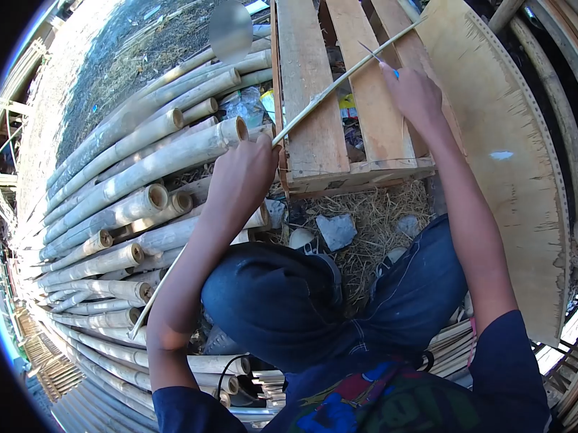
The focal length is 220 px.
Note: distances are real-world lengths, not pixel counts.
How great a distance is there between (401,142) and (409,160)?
35 millimetres

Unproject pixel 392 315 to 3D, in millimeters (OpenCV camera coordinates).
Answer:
(207, 209, 388)

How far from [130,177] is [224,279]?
0.546 m

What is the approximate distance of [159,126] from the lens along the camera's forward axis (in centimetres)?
67.8

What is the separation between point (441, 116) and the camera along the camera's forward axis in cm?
25.1

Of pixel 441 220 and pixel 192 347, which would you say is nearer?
pixel 441 220

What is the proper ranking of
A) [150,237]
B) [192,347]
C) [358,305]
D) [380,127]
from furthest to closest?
1. [192,347]
2. [358,305]
3. [150,237]
4. [380,127]

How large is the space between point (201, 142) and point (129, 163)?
622 millimetres

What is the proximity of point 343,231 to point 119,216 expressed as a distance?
0.731 meters

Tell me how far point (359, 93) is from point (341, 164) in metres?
0.144

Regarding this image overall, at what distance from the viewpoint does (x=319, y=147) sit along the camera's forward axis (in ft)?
1.044

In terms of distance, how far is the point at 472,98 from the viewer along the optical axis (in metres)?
0.435

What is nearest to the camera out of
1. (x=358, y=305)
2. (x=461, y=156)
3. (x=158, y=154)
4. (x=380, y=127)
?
(x=461, y=156)

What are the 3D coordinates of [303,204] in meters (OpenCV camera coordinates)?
(0.048, -0.042, 0.747)

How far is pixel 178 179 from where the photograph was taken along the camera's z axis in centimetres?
86.1

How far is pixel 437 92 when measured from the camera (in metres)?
0.257

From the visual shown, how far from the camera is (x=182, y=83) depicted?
0.686m

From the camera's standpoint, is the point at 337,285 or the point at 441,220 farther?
the point at 337,285

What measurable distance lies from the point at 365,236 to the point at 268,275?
496mm

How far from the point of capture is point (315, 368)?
34.9 cm

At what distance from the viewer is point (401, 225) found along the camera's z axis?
2.101 ft

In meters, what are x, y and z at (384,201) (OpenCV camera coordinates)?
(0.285, -0.045, 0.625)

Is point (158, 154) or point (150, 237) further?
point (150, 237)
